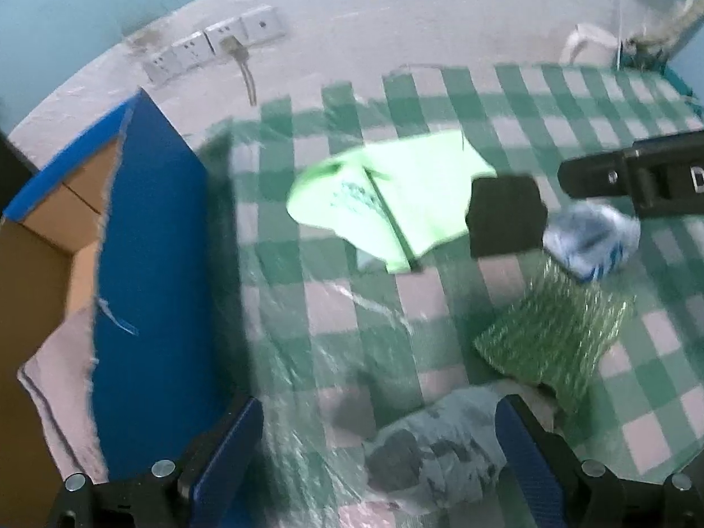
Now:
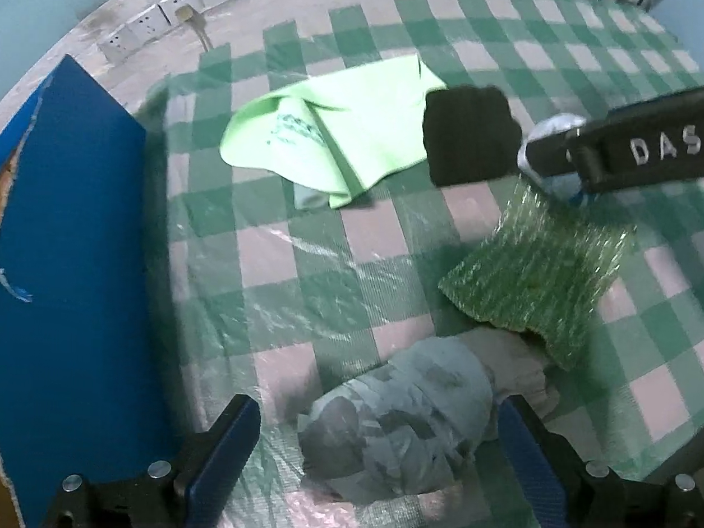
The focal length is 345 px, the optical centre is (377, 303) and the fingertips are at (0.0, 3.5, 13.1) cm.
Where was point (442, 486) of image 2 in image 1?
[472, 500]
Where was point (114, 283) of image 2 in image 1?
[190, 318]
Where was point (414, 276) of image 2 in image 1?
[453, 335]
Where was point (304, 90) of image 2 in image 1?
[363, 157]
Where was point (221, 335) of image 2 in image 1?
[290, 373]
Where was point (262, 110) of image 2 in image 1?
[325, 172]
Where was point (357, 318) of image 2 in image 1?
[406, 366]
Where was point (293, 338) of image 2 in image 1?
[353, 379]
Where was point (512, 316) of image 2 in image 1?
[531, 371]
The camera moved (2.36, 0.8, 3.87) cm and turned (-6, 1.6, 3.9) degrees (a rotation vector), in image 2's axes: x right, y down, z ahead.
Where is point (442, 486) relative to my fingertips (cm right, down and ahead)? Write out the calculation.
Match in image 1: (472, 500)
Lens distortion: too large to triangulate
Estimated depth ≈ 11.4 cm
Right of the camera ≈ 2.4 cm
Down from the camera ≈ 6.8 cm
Offset = (right, down, depth) − fingertips = (2.4, 6.8, 11.4) − (0.0, 3.5, 13.1) = (2.4, 3.3, -1.7) cm
Would closing now pinch that exact spot? no
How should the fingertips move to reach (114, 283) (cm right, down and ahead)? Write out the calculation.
Match in image 1: (190, 318)
Lens distortion: too large to triangulate
Estimated depth ≈ 14.8 cm
Right of the camera ≈ -14.4 cm
Down from the camera ≈ -1.1 cm
Offset = (right, down, depth) − fingertips = (-14.4, -1.1, 14.8) − (0.0, 3.5, 13.1) = (-14.4, -4.6, 1.7) cm
Would closing now pinch that exact spot? no
